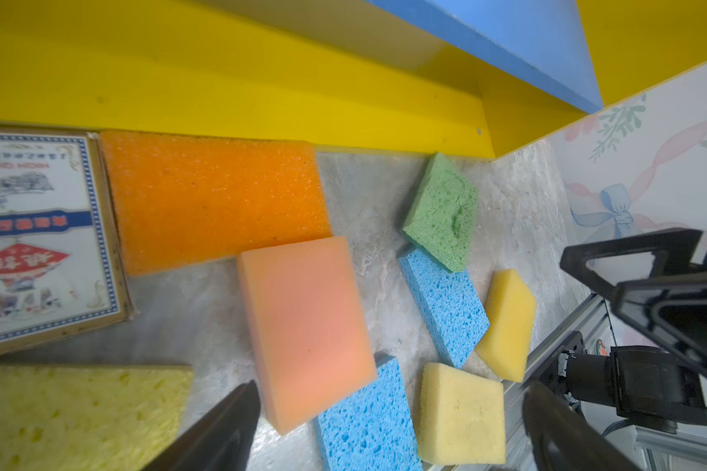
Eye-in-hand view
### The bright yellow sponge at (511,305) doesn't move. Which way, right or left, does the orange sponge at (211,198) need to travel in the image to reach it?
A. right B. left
A.

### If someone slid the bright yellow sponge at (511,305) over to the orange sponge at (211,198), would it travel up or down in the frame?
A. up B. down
A.

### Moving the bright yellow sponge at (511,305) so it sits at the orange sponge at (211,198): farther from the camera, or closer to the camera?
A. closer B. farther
A.

